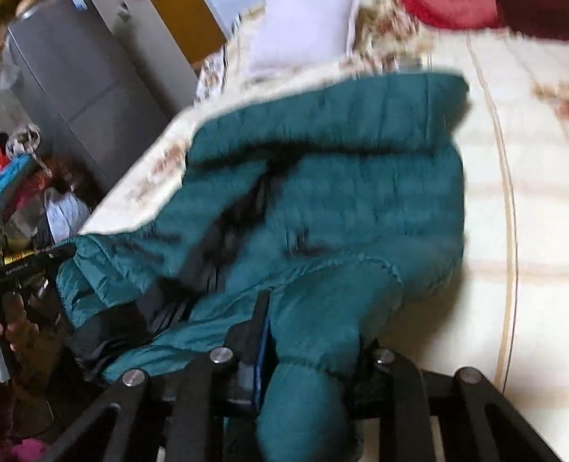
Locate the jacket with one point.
<348, 185>

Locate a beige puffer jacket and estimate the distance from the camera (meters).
This image doesn't seem to have a beige puffer jacket in it.

